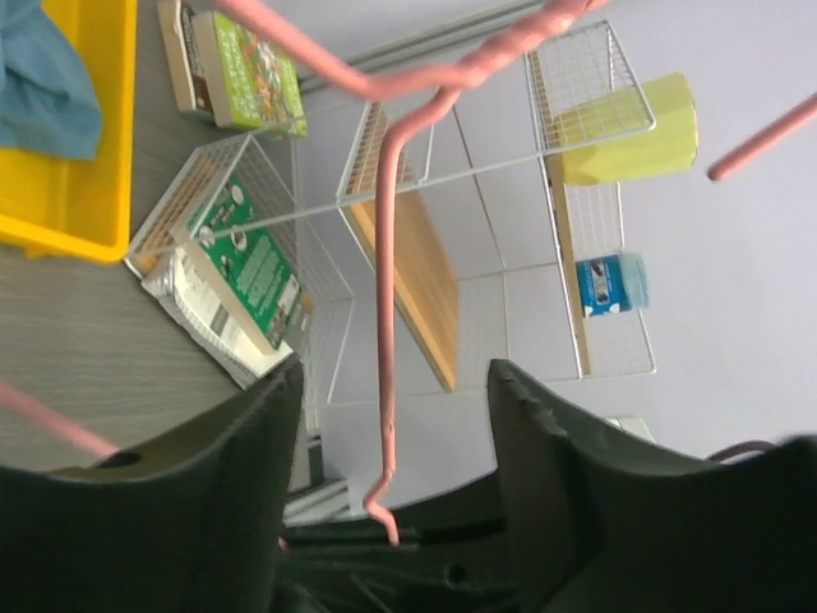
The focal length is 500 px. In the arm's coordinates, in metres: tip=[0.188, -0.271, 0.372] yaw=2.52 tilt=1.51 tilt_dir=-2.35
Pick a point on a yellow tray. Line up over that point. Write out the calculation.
Yellow tray: at (64, 207)
Going straight down, the gripper lands: left of the image
Error right in the image ≈ 0.079 m
Error up in the image ≈ 0.240 m
Image right, in the arm's axes = (cos(yaw), sin(yaw)) = (cos(2.52), sin(2.52)) = (-0.813, 0.582)
Image up, in the arm's axes = (-sin(yaw), cos(yaw)) = (-0.582, -0.813)
Move = error right * image right + error up * image up = 0.079 * (-0.813, 0.582) + 0.240 * (-0.582, -0.813) = (-0.204, -0.149) m
Target = tip + move = (0.188, -0.271) + (-0.204, -0.149) = (-0.016, -0.420) m
Length of the move = sqrt((-0.204)^2 + (-0.149)^2) = 0.253 m
Lined up before the move (within 0.02 m)? 0.253 >= 0.02, so no
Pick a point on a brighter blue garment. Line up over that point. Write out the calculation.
Brighter blue garment: at (49, 105)
Going straight down, the gripper lands: left of the image
Error right in the image ≈ 0.019 m
Error up in the image ≈ 0.286 m
Image right, in the arm's axes = (cos(yaw), sin(yaw)) = (cos(2.52), sin(2.52)) = (-0.813, 0.582)
Image up, in the arm's axes = (-sin(yaw), cos(yaw)) = (-0.582, -0.813)
Move = error right * image right + error up * image up = 0.019 * (-0.813, 0.582) + 0.286 * (-0.582, -0.813) = (-0.182, -0.221) m
Target = tip + move = (0.188, -0.271) + (-0.182, -0.221) = (0.006, -0.492) m
Length of the move = sqrt((-0.182)^2 + (-0.221)^2) = 0.286 m
Lined up before the move (within 0.02 m)? 0.286 >= 0.02, so no
